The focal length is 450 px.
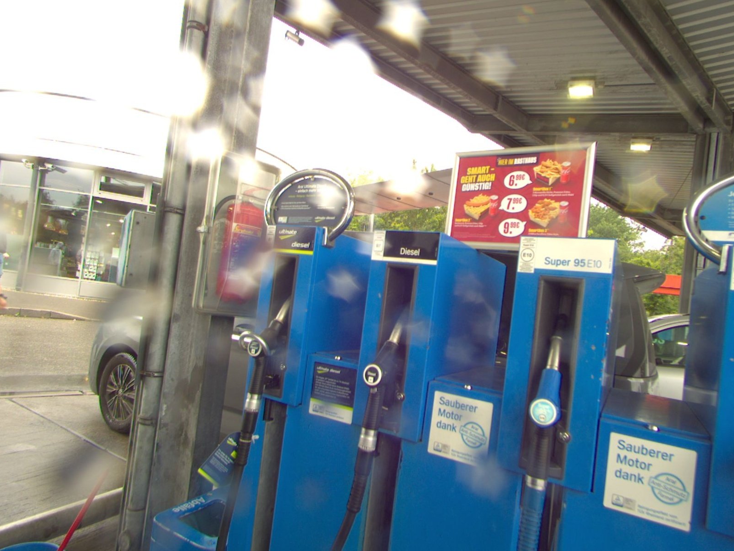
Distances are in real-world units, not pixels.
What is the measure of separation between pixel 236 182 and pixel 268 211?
0.38 metres

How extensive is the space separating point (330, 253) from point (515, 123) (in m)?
0.70

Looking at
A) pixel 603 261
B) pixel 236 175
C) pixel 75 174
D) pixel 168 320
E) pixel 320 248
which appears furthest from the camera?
pixel 75 174

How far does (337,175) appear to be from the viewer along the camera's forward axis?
4.66ft

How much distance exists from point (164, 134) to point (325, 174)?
110 centimetres

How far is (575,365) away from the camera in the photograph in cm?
217

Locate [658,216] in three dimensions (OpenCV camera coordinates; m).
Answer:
(8.91, -1.73, 13.69)

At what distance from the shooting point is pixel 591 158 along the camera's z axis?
51.2 inches

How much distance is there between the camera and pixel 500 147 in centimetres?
144

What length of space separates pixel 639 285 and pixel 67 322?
36.3 feet

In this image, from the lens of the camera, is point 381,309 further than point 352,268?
Yes

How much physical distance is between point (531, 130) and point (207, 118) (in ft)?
4.56

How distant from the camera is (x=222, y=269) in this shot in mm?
1748

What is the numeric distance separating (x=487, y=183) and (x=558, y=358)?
1.24m

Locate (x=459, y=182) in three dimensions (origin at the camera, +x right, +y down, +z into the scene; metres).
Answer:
(0.28, -0.27, 1.37)

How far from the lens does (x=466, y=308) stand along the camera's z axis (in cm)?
132

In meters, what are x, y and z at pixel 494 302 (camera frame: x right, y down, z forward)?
(0.42, 0.09, 1.49)

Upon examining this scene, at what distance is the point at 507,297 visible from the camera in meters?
1.61

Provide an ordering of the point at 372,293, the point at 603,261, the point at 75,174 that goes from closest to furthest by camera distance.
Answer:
the point at 603,261 < the point at 372,293 < the point at 75,174

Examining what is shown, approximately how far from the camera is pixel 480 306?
1.43 meters

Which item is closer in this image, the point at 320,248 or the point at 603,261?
the point at 603,261

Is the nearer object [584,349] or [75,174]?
[584,349]

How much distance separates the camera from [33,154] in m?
12.9
